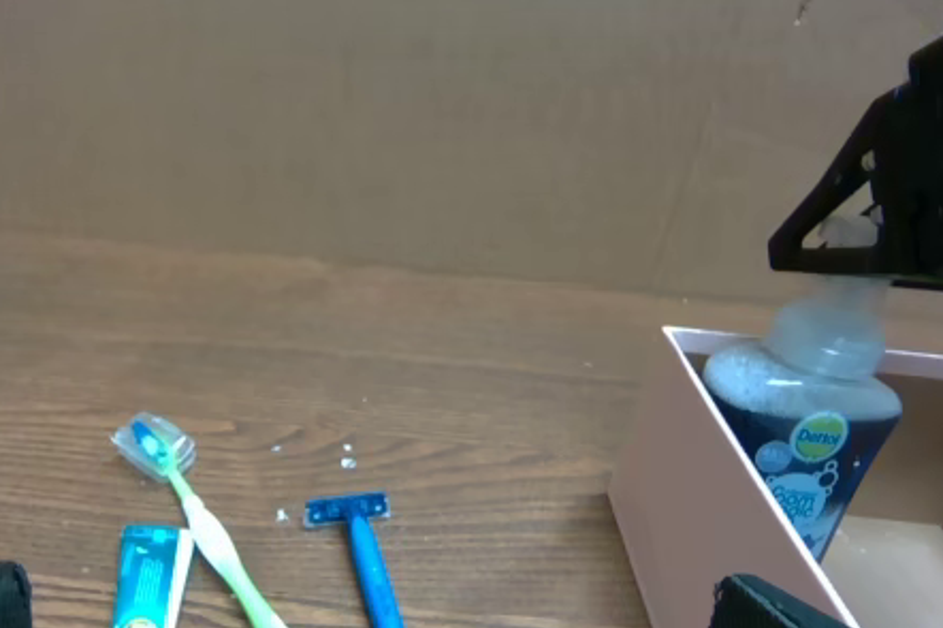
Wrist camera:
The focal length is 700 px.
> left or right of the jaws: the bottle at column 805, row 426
My answer: right.
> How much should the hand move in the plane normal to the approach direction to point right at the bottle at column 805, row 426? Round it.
It's 17 cm right and 7 cm down in the gripper's frame.
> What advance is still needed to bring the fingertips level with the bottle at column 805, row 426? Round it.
Close to 16 cm.
